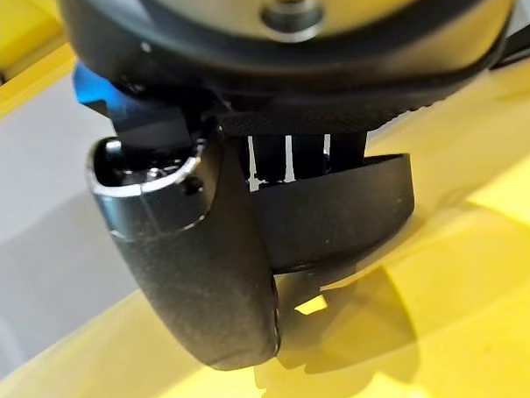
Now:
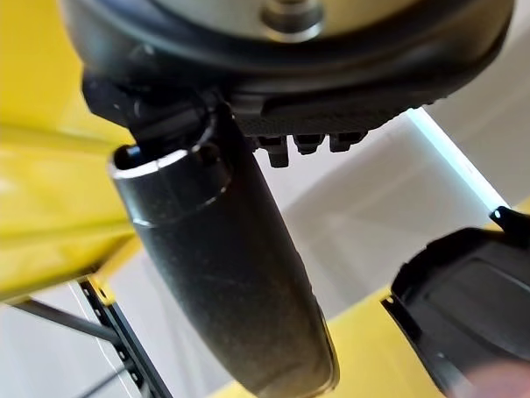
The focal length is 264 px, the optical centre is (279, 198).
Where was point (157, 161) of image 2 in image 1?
moved
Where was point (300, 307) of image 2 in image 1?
on the gripper
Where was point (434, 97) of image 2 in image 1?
on the gripper
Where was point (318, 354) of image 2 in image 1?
on the gripper
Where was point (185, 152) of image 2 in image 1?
moved
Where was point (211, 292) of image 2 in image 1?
on the gripper
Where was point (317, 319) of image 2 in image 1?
on the gripper
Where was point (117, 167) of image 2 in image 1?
on the gripper
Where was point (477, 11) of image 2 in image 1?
on the gripper
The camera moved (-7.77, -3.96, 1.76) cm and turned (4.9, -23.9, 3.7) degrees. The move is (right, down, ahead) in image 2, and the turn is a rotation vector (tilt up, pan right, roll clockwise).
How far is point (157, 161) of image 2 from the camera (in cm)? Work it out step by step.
Same point in image 1: it moved, so can't triangulate
Depth by eye ≈ 5.2 cm
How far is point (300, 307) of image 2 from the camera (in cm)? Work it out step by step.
Same point in image 1: it moves with the camera, so can't triangulate
Depth by eye ≈ 7.3 cm
